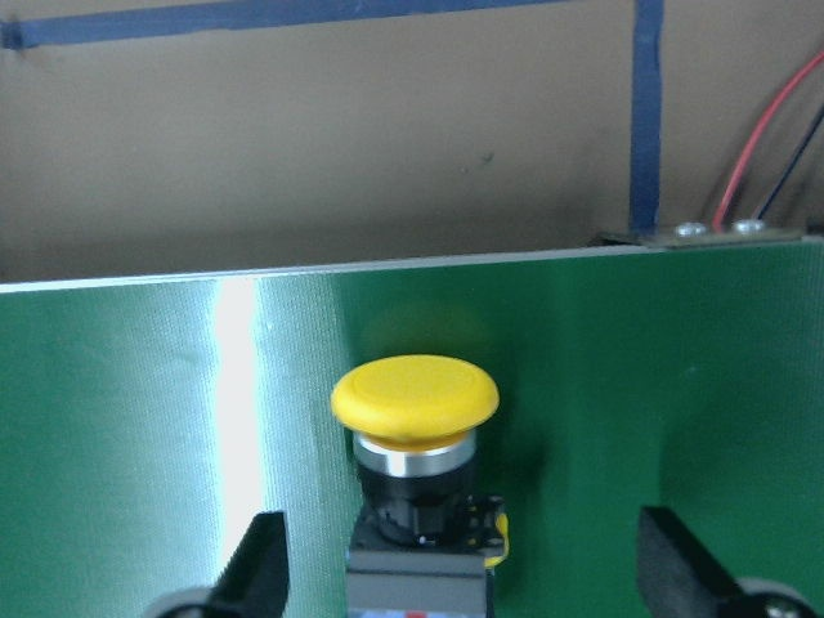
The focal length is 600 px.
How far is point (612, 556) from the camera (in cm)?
16.6
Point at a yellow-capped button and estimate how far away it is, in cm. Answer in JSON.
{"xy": [416, 399], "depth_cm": 14.2}
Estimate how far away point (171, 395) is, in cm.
17.3
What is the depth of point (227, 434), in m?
0.173
